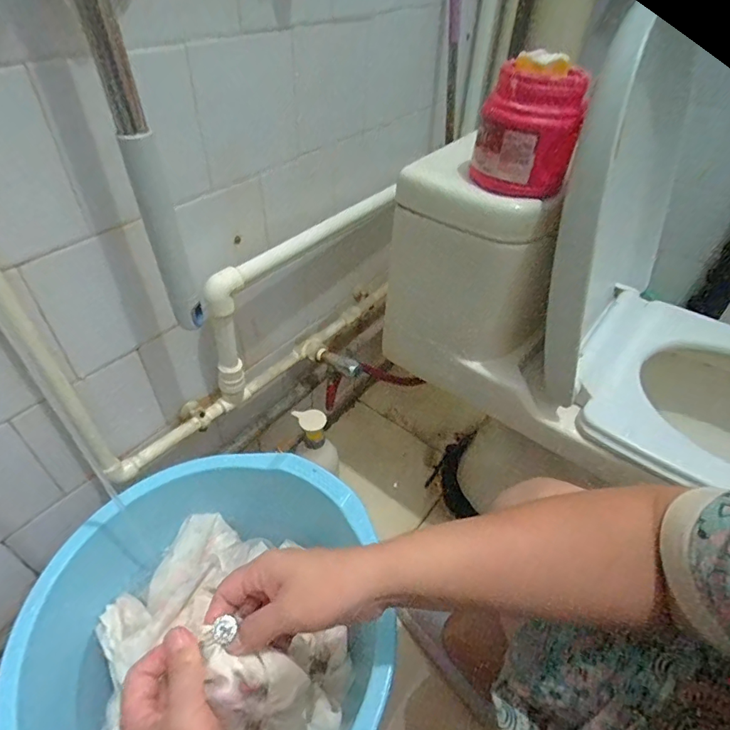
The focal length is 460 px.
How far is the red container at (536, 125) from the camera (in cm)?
48.1
